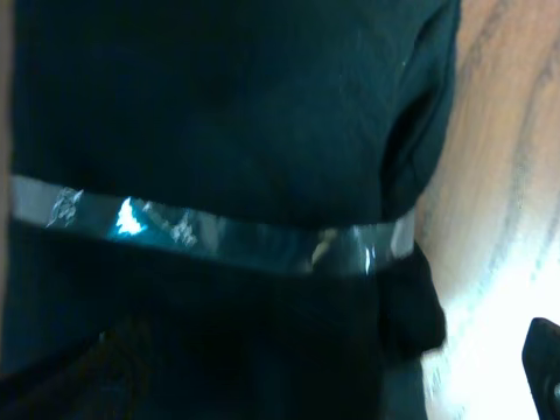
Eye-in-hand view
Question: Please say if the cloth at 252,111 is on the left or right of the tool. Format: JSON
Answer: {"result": "left"}

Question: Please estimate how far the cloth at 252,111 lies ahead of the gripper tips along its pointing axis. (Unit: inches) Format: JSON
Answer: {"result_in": 1.1}

